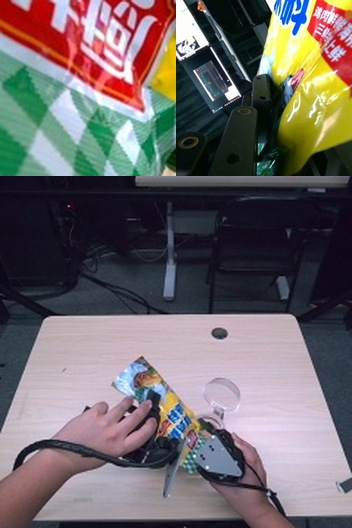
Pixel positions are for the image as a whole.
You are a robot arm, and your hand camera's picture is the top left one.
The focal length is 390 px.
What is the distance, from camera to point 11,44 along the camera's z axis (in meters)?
0.049

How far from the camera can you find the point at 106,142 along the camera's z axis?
6.2 cm

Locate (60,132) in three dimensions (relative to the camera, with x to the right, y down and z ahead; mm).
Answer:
(-4, 6, 54)

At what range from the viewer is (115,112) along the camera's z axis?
6.6 cm

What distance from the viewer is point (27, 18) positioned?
50 millimetres

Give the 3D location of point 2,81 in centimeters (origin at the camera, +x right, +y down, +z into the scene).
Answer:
(-1.0, -0.1, 4.8)

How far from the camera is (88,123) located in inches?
2.35

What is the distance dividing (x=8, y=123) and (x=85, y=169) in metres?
0.016

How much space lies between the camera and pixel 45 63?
0.175 feet

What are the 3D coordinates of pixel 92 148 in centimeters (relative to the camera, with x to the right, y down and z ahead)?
(0.1, 0.9, 5.9)

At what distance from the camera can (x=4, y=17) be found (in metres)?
0.047

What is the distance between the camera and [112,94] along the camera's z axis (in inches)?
2.58

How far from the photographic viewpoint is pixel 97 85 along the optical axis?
6.3 cm

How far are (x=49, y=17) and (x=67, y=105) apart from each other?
1.3cm
